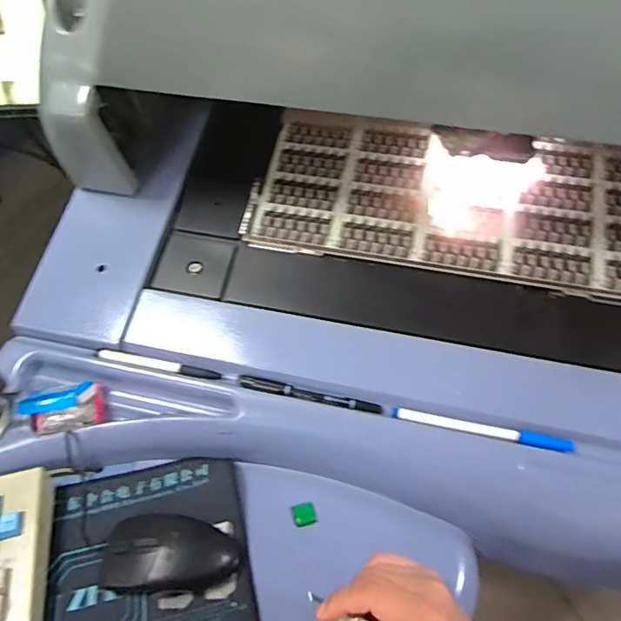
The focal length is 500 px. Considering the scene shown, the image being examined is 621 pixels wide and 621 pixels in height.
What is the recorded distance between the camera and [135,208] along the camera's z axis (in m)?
0.615

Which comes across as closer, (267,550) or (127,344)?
(267,550)

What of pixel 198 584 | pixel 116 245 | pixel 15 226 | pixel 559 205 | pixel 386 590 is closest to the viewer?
pixel 386 590

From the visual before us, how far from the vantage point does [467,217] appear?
1.776ft

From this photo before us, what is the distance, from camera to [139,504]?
471 millimetres

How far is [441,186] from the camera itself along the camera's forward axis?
22.02 inches

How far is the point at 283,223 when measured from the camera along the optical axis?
0.552 metres

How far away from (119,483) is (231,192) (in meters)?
0.328

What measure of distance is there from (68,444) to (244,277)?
234 mm

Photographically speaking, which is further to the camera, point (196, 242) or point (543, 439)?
point (196, 242)

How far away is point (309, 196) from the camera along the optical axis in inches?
22.15

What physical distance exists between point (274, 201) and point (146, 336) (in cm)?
20.2

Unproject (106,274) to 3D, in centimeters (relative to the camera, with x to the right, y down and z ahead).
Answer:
(-24.6, -4.3, 60.3)

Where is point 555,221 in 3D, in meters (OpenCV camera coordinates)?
(0.258, -0.094, 0.528)

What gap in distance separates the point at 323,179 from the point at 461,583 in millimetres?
429

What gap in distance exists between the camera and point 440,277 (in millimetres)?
517

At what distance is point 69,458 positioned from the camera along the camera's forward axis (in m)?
0.470

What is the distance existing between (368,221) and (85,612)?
443 millimetres

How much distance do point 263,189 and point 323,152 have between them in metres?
0.085

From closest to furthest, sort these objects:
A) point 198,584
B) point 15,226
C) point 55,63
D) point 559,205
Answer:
point 198,584 < point 55,63 < point 559,205 < point 15,226

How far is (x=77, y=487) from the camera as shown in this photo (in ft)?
1.583

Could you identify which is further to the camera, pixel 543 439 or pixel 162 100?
pixel 162 100

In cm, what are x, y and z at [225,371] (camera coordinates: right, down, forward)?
(-8.3, 6.0, 49.1)
